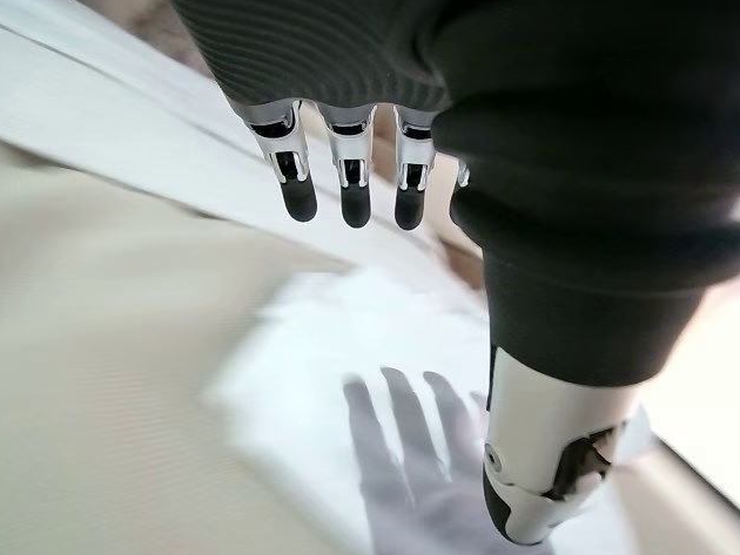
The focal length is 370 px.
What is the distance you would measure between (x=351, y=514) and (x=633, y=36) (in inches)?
5.23

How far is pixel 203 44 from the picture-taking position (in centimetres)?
8.2

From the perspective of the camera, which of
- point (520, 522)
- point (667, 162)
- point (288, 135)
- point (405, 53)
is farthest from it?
point (288, 135)

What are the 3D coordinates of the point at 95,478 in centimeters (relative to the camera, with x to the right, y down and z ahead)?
(-6.6, 4.9, 8.7)

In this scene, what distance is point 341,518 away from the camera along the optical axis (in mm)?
113

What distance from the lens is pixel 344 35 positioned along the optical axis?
0.070 m

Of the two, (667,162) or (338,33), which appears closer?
(667,162)

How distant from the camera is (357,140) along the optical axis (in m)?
0.154

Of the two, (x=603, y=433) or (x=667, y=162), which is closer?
(x=667, y=162)

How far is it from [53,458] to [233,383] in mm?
51

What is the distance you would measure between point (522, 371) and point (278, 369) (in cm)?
9.6

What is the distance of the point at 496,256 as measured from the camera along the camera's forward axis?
0.065 metres

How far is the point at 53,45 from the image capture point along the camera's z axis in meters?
0.359

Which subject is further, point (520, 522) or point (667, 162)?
point (520, 522)

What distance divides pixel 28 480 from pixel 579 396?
4.80 inches

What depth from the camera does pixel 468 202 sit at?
65mm

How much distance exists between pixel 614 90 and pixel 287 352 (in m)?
0.139

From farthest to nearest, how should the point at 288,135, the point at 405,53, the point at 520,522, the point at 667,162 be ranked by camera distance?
the point at 288,135
the point at 520,522
the point at 405,53
the point at 667,162

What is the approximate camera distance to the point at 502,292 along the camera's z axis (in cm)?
7.4

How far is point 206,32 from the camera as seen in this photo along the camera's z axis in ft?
0.253

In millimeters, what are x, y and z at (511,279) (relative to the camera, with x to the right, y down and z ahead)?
(27, 0, 69)

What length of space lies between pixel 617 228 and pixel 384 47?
5.1 cm

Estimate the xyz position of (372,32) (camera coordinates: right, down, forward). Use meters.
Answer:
(0.001, -0.043, 0.068)
